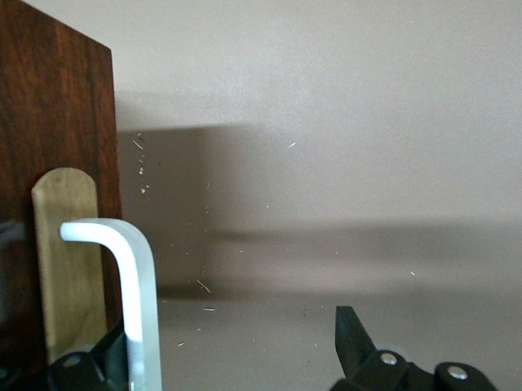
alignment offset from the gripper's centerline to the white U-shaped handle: 4.4cm to the left; 5.2cm up
